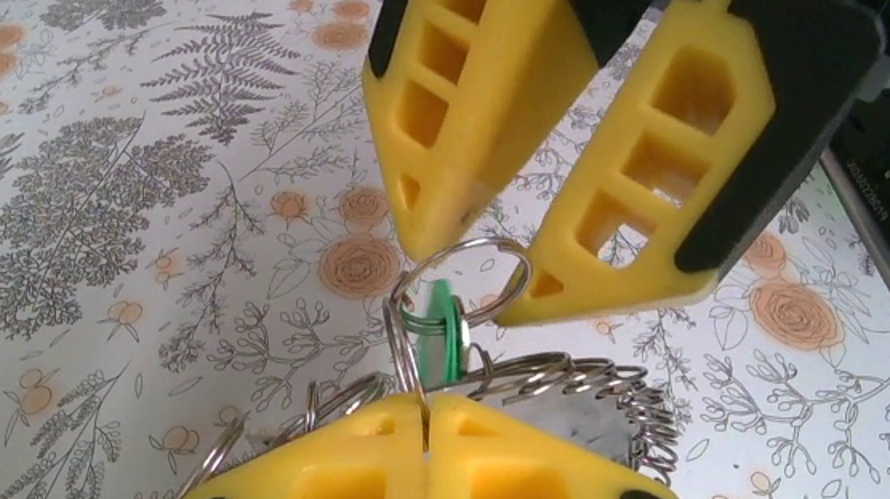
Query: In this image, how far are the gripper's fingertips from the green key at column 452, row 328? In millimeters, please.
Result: 18 mm
